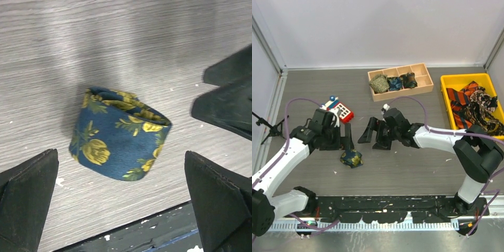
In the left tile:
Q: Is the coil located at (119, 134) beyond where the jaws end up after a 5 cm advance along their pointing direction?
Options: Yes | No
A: No
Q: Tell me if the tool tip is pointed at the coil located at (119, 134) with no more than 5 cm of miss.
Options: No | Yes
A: Yes
